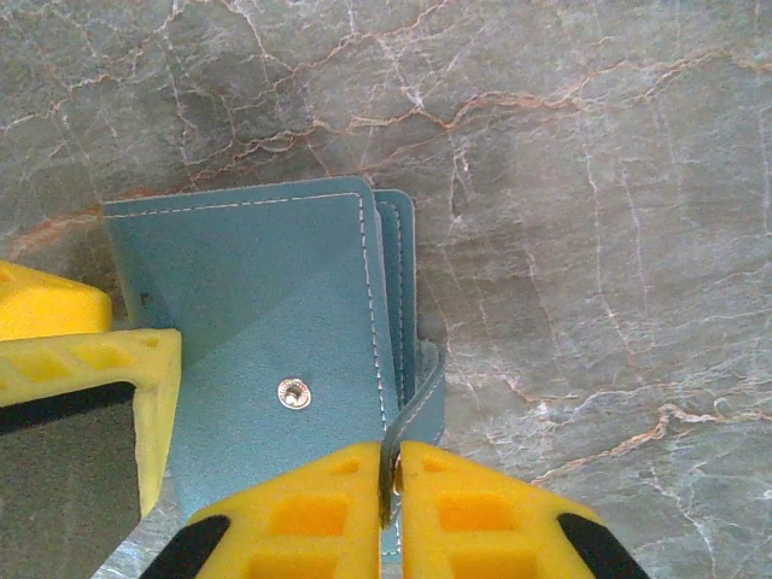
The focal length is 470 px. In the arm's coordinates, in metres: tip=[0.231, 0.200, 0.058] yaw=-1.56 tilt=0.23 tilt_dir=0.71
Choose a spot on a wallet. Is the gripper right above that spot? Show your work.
Wallet: at (285, 282)
Spot straight below the gripper: (406, 403)
Error right in the image ≈ -0.030 m
Error up in the image ≈ 0.029 m
Image right, in the arm's axes = (cos(yaw), sin(yaw)) = (cos(-1.56), sin(-1.56)) = (0.011, -1.000)
Image up, in the arm's axes = (-sin(yaw), cos(yaw)) = (1.000, 0.011)
Move = error right × image right + error up × image up = -0.030 × (0.011, -1.000) + 0.029 × (1.000, 0.011) = (0.029, 0.030) m
Goal = tip + move = (0.231, 0.200) + (0.029, 0.030) = (0.260, 0.230) m
Length of the move = √(0.029² + 0.030²) = 0.042 m
Lined up (within 0.02 m)? 0.042 ≥ 0.02, so no
